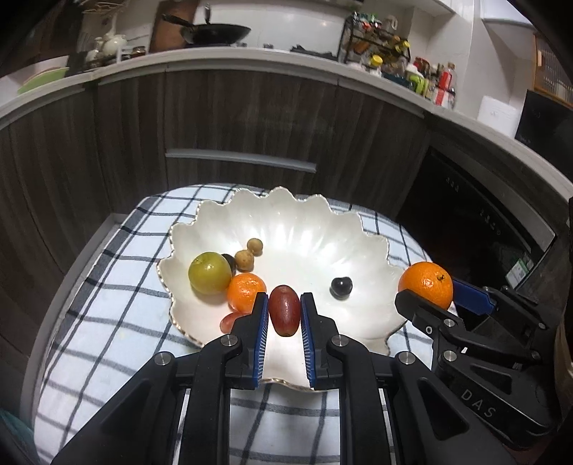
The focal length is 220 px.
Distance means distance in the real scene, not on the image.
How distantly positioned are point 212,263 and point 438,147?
810mm

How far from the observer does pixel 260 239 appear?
330 mm

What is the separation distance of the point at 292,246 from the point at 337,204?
0.605 ft

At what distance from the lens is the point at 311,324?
0.088 meters

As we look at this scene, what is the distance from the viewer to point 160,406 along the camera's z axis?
42 mm

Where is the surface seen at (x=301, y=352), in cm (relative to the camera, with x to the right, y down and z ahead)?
(1.8, 11.6, 21.4)

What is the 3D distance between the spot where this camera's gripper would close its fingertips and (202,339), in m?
0.090

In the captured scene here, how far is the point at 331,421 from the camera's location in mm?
162

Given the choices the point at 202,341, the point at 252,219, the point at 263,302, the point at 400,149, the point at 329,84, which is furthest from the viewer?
the point at 400,149

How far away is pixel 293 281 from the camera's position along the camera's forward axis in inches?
11.37

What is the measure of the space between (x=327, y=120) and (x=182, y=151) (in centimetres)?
53.9

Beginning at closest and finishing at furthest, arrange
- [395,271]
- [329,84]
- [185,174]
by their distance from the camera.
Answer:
[395,271] < [329,84] < [185,174]

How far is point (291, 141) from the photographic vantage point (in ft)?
2.328

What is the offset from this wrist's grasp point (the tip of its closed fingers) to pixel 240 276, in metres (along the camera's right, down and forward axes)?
(-0.047, 0.000, 0.103)

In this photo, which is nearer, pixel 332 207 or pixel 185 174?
pixel 332 207

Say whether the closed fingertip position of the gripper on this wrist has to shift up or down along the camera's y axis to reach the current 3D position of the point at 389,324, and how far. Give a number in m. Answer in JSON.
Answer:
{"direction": "down", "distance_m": 0.051}

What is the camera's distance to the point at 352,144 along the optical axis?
0.709m

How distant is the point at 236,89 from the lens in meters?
0.575

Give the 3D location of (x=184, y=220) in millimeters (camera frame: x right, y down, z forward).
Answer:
(-167, -40, 344)

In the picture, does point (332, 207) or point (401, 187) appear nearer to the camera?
point (332, 207)

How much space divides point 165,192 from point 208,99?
16.97 inches

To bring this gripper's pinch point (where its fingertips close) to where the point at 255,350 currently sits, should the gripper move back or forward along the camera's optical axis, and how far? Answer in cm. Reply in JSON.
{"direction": "back", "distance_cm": 5.7}

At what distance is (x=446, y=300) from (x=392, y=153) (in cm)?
77.7

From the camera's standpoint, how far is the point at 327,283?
29.5 centimetres

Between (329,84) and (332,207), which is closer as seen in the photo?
(332,207)

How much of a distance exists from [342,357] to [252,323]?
41mm

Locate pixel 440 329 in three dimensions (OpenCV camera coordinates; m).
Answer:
(0.084, 0.046, 0.089)
